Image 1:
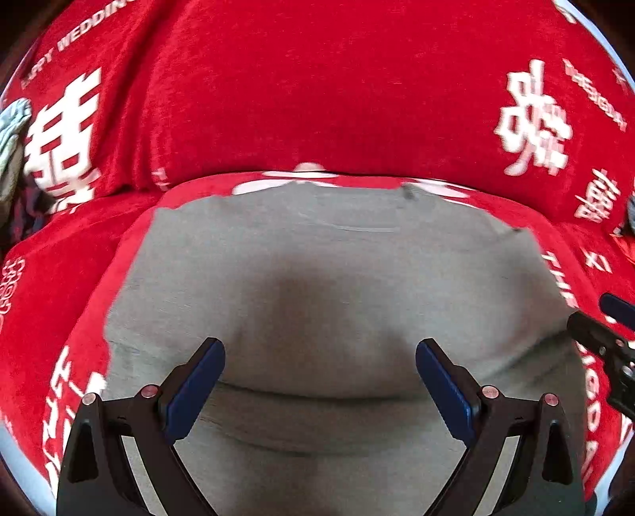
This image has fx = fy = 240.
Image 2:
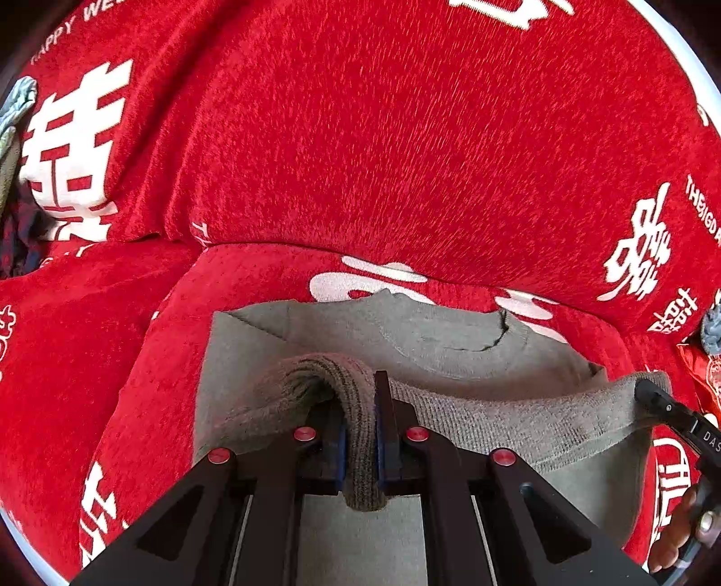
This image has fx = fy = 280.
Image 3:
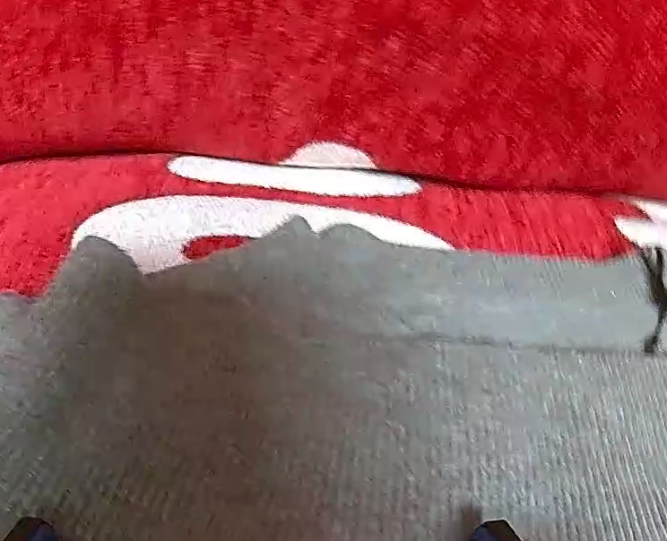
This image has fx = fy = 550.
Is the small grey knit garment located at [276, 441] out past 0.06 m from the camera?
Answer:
Yes
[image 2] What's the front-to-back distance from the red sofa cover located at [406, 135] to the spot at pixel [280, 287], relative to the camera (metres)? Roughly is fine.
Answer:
About 0.09 m
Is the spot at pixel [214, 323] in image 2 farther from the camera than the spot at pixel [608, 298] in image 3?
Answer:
Yes
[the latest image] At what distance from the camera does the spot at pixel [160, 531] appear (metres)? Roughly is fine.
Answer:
About 0.10 m
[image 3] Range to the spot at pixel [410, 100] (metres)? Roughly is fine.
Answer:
About 0.19 m
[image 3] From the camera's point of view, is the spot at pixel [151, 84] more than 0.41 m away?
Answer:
No
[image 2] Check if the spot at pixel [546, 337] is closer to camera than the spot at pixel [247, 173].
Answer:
No
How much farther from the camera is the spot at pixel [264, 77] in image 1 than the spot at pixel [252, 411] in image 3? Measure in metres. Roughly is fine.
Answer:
0.08 m
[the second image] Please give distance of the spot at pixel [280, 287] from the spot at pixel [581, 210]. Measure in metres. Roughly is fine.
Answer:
About 0.33 m
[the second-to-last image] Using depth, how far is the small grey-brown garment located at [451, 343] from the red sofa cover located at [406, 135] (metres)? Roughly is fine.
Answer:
About 0.19 m
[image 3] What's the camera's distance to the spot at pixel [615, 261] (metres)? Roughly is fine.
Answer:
About 0.20 m
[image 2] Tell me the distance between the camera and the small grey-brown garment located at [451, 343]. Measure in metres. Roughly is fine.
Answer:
About 0.26 m
